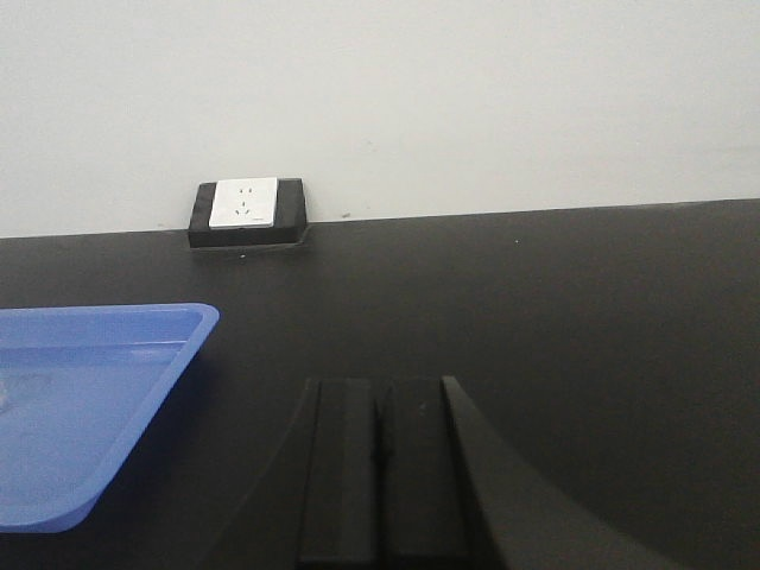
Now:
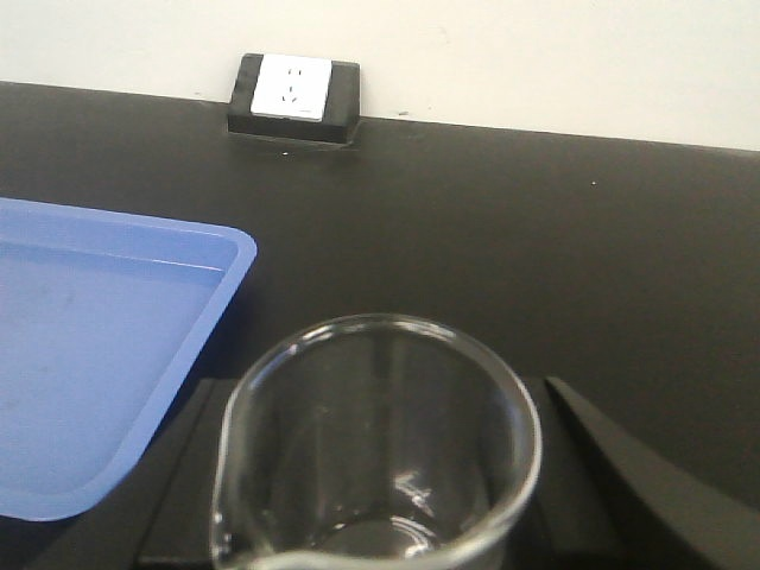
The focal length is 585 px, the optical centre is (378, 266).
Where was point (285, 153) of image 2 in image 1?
[243, 256]
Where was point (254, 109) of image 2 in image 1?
[212, 224]
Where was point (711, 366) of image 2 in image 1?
[631, 350]
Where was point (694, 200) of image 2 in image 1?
[603, 242]
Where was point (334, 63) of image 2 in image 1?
[280, 180]
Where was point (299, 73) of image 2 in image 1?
[250, 190]
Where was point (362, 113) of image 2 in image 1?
[310, 219]
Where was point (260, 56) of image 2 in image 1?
[214, 183]
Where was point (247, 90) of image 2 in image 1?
[205, 211]
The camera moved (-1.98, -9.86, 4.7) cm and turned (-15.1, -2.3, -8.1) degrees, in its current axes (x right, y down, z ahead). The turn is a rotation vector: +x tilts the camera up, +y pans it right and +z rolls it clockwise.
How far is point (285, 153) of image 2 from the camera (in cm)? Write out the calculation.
Match in image 1: (243, 256)
Lens distortion: small
Corrected for the turn = (243, 256) rotated by (15.1, 2.3, 8.1) degrees = (276, 80)
Parallax in y = 80 - 153 = -73 px
Pixels from centre = 80 - 266 = -186 px
Depth = (focal length * move down - pixels from centre * move ahead) / parallax = (585 * (-9.86) - (-186) * 4.7) / (-73) = (-5768.1 - (-874.2)) / (-73) = -4893.9 / (-73) = 67.0 cm
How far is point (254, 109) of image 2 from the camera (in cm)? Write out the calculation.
Match in image 1: (212, 224)
Lens distortion: small
Corrected for the turn = (212, 224) rotated by (15.1, 2.3, 8.1) degrees = (247, 41)
Parallax in y = 41 - 109 = -68 px
Pixels from centre = 41 - 266 = -225 px
Depth = (focal length * move down - pixels from centre * move ahead) / parallax = (585 * (-9.86) - (-225) * 4.7) / (-68) = (-5768.1 - (-1057.5)) / (-68) = -4710.6 / (-68) = 69.3 cm
